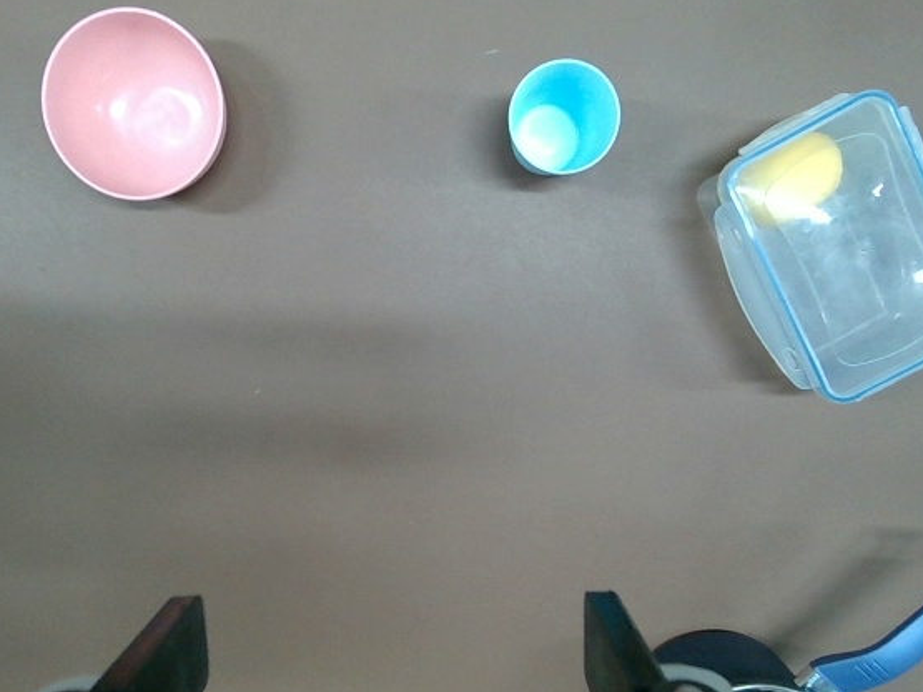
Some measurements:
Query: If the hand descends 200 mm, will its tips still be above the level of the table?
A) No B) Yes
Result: B
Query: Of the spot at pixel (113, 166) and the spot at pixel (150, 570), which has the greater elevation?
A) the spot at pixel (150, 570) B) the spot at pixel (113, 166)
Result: B
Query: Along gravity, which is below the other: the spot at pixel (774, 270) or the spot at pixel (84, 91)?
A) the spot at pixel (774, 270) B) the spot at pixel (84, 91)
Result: B
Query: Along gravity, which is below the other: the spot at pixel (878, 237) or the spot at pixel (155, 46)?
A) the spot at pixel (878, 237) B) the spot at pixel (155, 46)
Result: B
